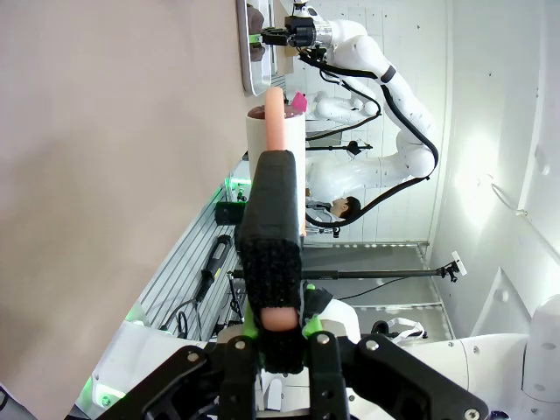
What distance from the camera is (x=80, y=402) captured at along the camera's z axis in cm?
34.1

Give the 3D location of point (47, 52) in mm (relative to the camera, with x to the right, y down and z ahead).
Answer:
(-184, -135, 166)

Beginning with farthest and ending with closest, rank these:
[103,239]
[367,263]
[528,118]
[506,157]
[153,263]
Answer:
1. [367,263]
2. [506,157]
3. [528,118]
4. [153,263]
5. [103,239]

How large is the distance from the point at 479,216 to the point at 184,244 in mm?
3263

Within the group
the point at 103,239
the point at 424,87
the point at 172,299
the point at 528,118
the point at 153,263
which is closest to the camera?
the point at 103,239

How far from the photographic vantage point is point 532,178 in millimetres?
2023

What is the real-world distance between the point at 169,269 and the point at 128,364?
0.297 meters

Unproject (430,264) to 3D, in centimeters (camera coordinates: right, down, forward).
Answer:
(215.0, 57.2, 435.5)

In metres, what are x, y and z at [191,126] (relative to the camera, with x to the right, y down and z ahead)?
(-0.147, -0.155, 0.459)

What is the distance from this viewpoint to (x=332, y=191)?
1.088 meters

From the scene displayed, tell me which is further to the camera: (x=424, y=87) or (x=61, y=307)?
(x=424, y=87)

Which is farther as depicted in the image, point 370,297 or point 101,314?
point 370,297

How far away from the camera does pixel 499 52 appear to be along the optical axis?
2292mm

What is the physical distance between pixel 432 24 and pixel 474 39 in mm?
813

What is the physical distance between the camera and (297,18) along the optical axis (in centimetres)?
68.0

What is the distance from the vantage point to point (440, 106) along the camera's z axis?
3735 millimetres

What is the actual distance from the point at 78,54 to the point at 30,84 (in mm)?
65

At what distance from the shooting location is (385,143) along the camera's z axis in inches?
159.76

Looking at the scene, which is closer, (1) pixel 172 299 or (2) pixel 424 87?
(1) pixel 172 299

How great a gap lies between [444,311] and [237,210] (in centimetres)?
344.0

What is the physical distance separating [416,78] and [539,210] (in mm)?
2527

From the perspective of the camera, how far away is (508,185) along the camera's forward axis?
2403 millimetres

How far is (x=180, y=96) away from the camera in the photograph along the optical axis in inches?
16.32
